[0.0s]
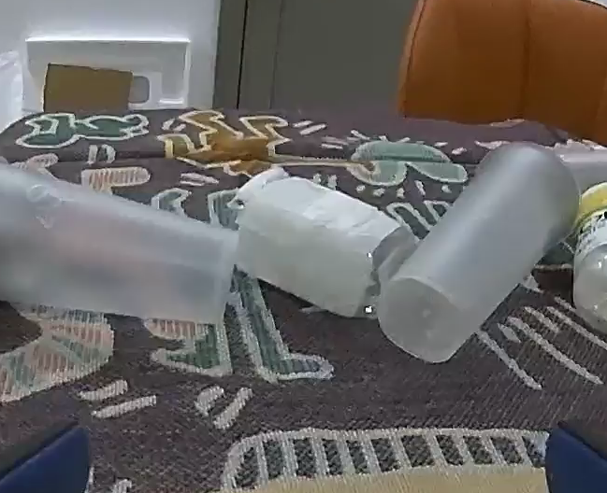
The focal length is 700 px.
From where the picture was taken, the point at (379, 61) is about 1971 millimetres away.
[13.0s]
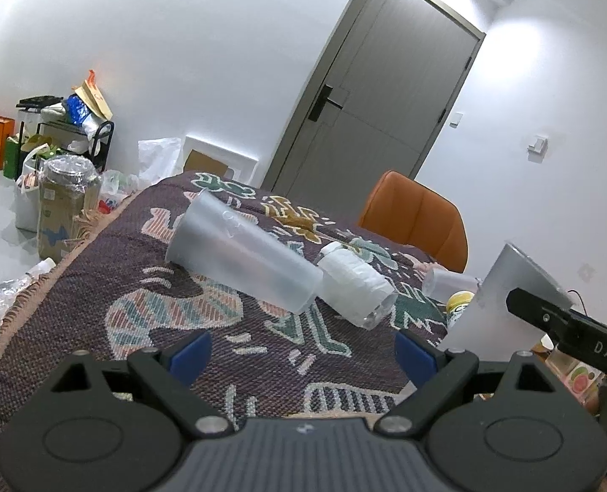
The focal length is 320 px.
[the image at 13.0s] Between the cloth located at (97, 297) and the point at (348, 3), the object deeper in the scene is the point at (348, 3).
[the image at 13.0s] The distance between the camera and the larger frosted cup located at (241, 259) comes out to 306 millimetres.
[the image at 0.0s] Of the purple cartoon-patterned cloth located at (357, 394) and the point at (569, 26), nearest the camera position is the purple cartoon-patterned cloth located at (357, 394).
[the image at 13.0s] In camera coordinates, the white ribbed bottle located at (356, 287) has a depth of 347 millimetres.
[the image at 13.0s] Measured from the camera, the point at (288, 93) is 1644 millimetres away.
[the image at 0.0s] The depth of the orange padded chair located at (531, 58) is 1049 millimetres.
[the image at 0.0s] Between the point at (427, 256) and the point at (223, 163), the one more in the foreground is the point at (427, 256).
